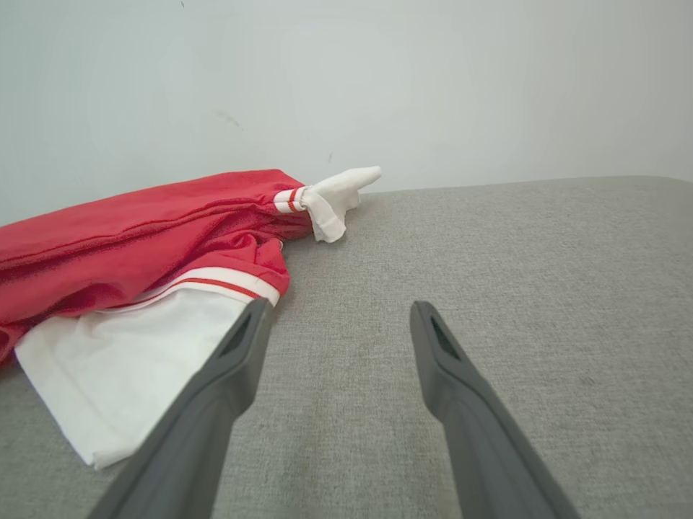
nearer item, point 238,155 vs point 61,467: point 61,467
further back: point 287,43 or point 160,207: point 287,43
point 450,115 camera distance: 21 inches
